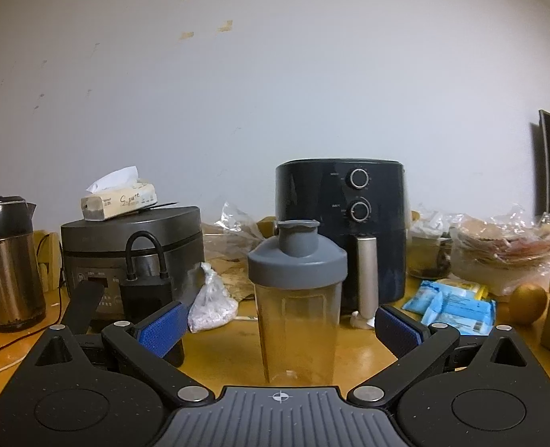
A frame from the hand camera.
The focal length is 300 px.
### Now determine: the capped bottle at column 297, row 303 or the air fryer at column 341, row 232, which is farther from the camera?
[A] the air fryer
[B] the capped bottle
A

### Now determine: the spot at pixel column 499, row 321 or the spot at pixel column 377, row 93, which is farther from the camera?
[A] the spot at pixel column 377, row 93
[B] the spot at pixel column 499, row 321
A

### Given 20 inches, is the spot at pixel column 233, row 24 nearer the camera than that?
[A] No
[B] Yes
A

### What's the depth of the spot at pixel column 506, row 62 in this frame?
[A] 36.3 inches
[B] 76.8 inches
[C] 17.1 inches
A

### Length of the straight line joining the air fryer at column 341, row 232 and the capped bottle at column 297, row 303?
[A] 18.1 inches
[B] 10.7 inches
B

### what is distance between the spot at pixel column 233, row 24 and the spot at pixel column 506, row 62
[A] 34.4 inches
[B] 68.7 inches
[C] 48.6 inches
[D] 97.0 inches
C

